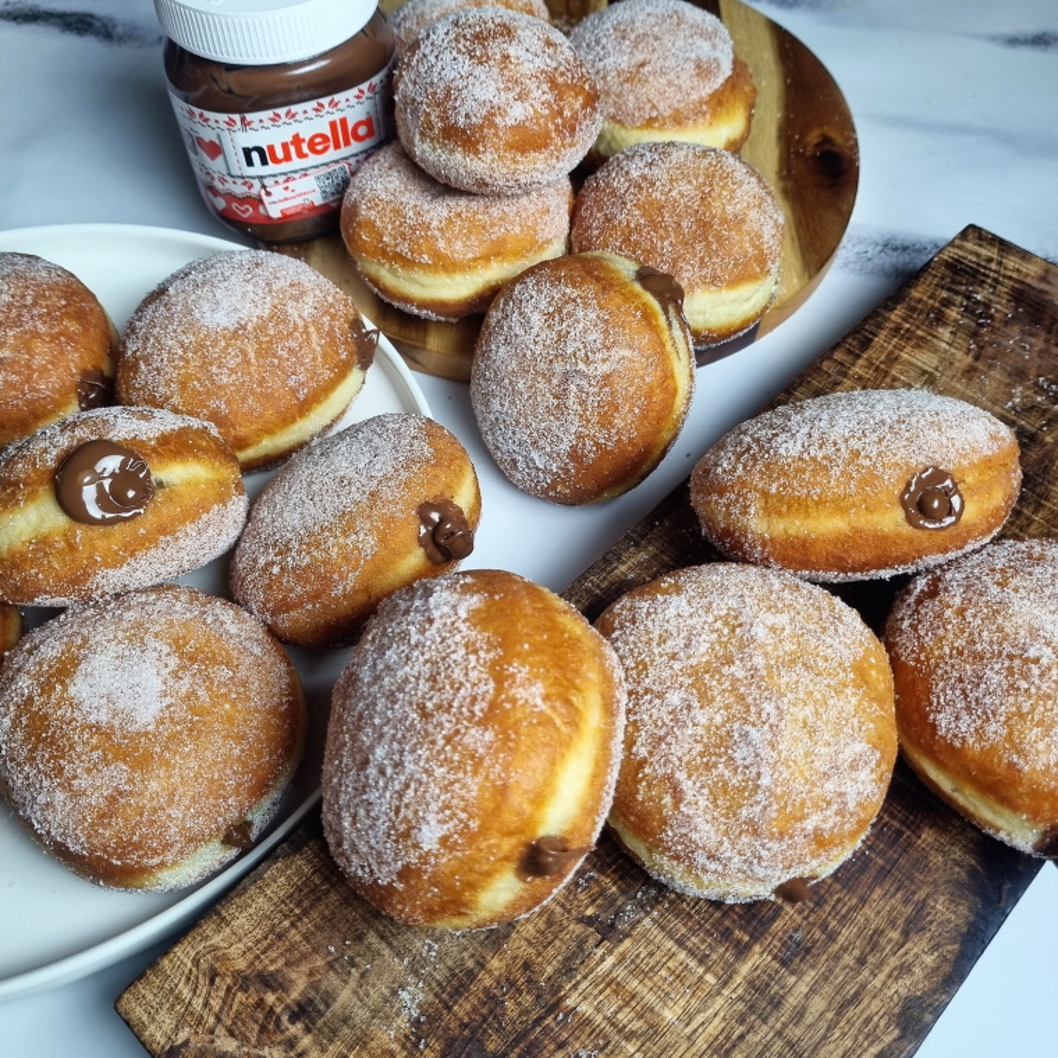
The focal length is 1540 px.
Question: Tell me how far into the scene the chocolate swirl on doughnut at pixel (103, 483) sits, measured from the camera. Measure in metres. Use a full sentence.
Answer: The camera is separated from the chocolate swirl on doughnut at pixel (103, 483) by 0.430 metres.

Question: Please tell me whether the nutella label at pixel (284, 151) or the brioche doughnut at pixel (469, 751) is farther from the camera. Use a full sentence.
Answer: Of the two, the nutella label at pixel (284, 151) and the brioche doughnut at pixel (469, 751), the farther is the nutella label.

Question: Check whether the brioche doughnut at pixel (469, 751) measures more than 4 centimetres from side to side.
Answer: Yes.

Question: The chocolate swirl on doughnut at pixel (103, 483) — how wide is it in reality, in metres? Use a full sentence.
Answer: For the chocolate swirl on doughnut at pixel (103, 483), the width is 0.027 metres.

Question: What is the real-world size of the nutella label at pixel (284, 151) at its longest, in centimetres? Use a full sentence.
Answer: Lengthwise, the nutella label at pixel (284, 151) comes in at around 7.1 centimetres.

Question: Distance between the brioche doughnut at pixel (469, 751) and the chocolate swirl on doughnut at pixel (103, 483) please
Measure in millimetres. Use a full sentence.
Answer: The brioche doughnut at pixel (469, 751) and the chocolate swirl on doughnut at pixel (103, 483) sit about 133 millimetres from each other.

